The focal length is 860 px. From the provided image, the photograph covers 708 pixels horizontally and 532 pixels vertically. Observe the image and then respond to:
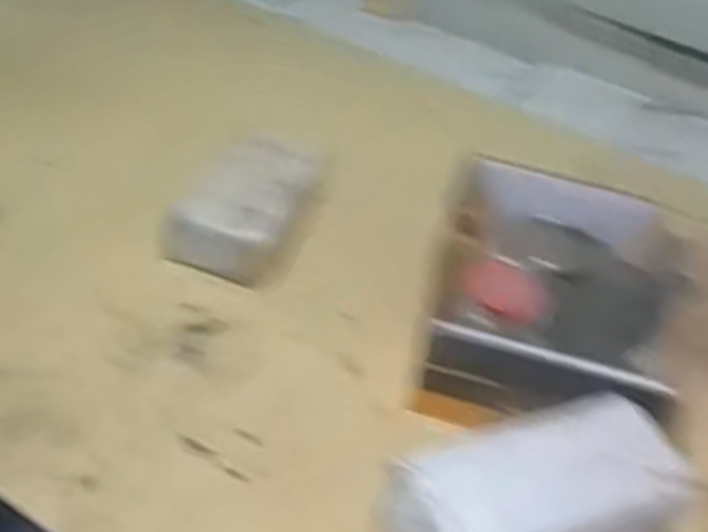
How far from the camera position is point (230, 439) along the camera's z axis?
724mm

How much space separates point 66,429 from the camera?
2.316 feet

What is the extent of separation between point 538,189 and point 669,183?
0.420 meters

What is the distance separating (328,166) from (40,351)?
42.1cm

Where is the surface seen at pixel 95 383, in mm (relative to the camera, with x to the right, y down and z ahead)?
(-232, 105, 751)

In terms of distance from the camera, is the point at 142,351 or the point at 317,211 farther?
the point at 317,211

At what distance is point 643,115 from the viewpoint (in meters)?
1.412

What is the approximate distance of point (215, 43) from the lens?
4.280 ft

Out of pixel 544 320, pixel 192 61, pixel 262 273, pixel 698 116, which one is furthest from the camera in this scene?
pixel 698 116

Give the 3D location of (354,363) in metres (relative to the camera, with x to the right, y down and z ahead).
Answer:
(-0.001, 0.093, 0.820)

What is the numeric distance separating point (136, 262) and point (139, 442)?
0.766ft

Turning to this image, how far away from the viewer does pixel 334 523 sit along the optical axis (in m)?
0.662

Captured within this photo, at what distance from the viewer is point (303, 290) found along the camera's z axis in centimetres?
88.7

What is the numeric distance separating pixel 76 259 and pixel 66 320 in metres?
0.090

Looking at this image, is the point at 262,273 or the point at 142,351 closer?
the point at 142,351

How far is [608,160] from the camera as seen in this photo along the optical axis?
1.238 m

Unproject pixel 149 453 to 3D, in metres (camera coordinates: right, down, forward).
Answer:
(-0.170, 0.156, 0.698)

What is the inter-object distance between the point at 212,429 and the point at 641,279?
428 millimetres

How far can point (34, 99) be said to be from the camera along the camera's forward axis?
1.156 metres

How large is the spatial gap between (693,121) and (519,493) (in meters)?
0.983

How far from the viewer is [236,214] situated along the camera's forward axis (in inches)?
34.46

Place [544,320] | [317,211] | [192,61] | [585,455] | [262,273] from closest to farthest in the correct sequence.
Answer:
1. [585,455]
2. [544,320]
3. [262,273]
4. [317,211]
5. [192,61]

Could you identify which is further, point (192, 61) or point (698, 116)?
point (698, 116)
